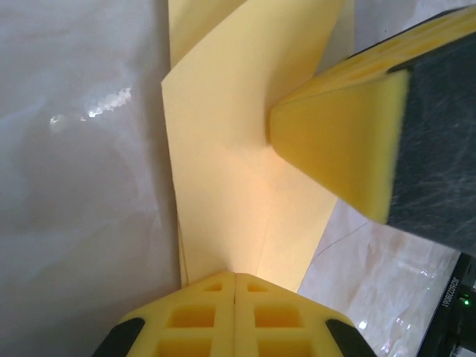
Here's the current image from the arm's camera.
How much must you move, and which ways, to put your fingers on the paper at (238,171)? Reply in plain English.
Looks like 1 millimeter right, 35 millimeters up and 14 millimeters forward.
